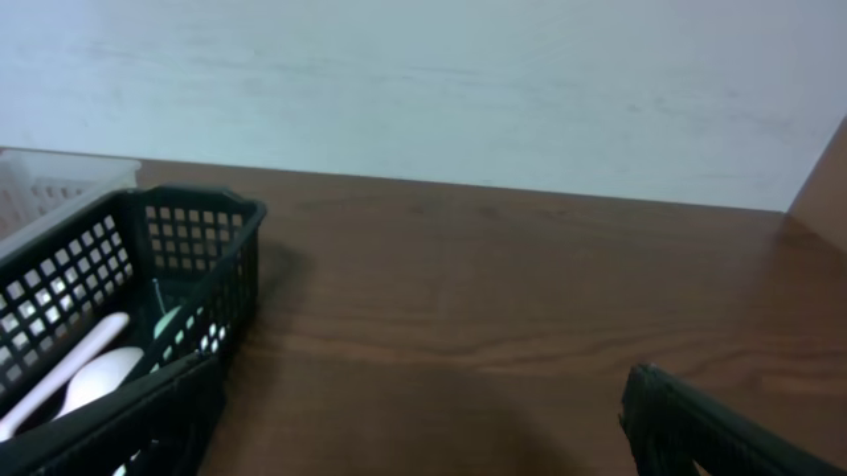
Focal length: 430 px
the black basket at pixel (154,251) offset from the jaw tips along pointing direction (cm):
24.9
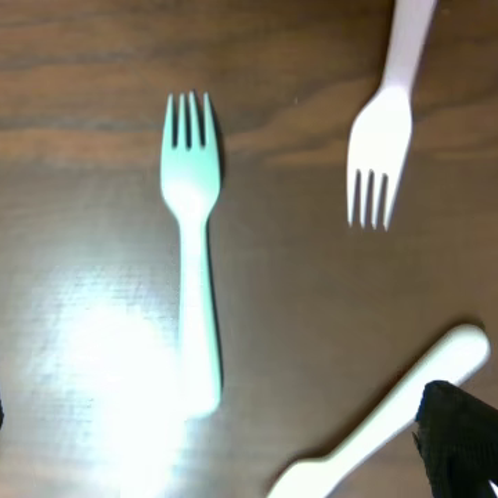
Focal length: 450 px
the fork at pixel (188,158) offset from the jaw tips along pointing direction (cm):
12.7
